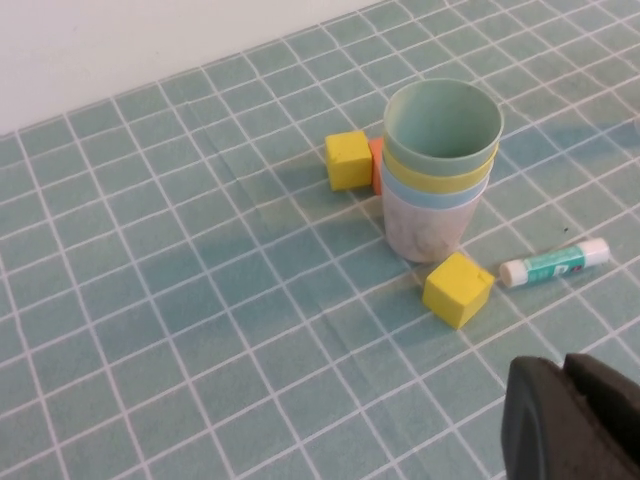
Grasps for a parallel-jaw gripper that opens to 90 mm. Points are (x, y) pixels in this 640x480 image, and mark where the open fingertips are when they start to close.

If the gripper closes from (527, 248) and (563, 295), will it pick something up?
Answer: Yes

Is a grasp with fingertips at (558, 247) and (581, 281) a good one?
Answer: Yes

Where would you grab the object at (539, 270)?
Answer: [[540, 249], [566, 289]]

